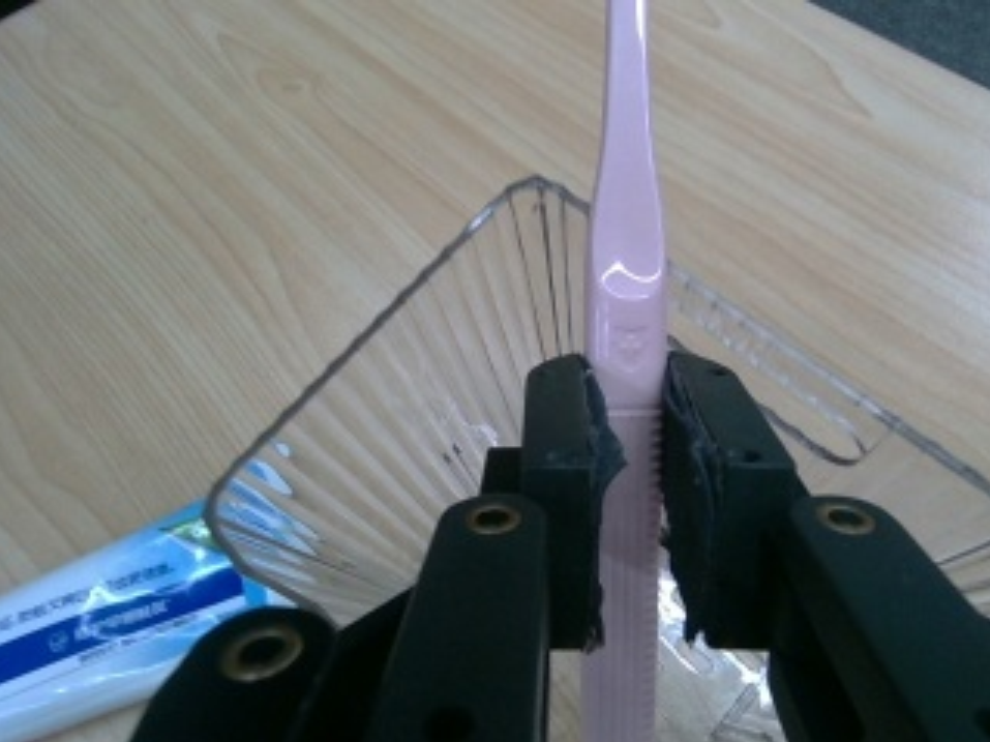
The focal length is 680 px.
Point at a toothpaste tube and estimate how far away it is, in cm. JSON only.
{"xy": [63, 650], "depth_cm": 18.8}
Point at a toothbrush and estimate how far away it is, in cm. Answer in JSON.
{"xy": [625, 262], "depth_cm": 9.5}
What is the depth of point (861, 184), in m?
0.273
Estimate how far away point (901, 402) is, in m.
0.231
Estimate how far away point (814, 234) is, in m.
0.264
